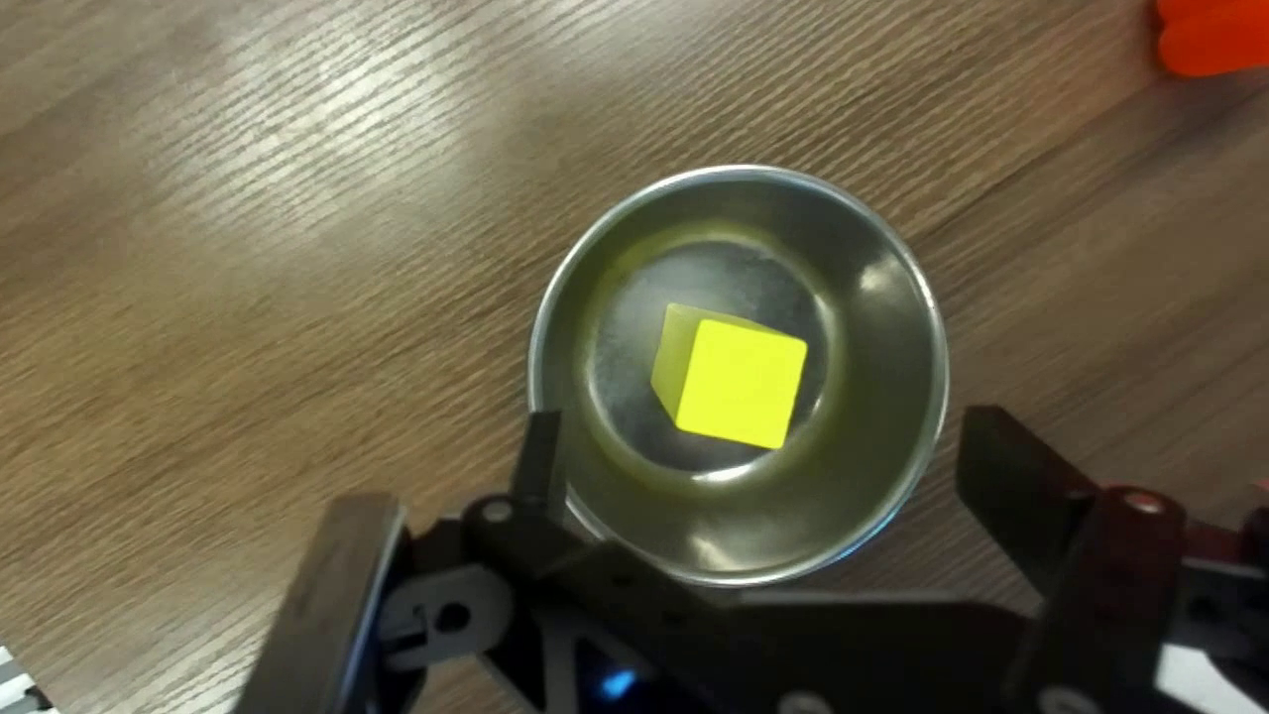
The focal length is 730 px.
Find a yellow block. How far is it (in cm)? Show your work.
Pixel: (729, 363)
Edges: (711, 435), (739, 318)
Span in pixels = √((739 − 711)² + (435 − 318)²) = 120 px
Actual span ≈ 3.2 cm
Distance = focal length × actual span / span in pixels = 730 × 3.2 / 120 = 19.5 cm
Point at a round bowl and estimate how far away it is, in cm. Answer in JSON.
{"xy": [742, 241], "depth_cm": 24.7}
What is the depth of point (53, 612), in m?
0.259
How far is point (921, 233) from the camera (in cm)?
26.2
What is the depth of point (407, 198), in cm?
24.6
